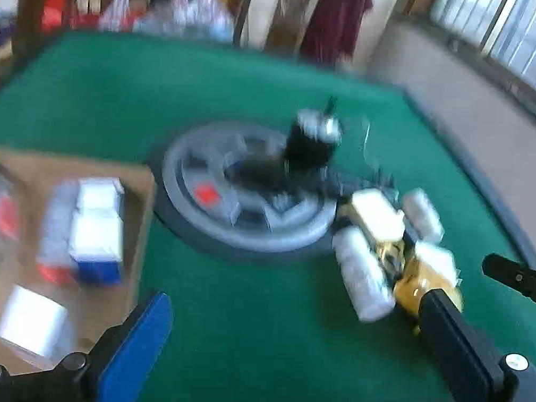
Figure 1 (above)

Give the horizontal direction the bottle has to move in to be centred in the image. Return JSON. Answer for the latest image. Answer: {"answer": "left"}
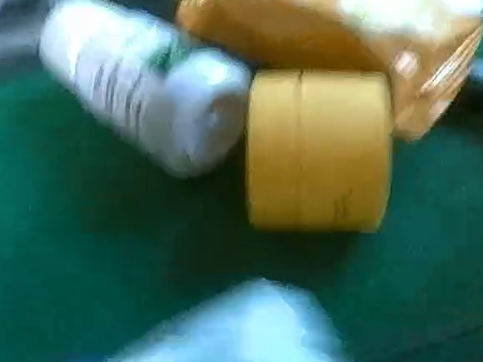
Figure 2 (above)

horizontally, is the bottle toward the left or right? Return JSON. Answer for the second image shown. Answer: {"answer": "left"}
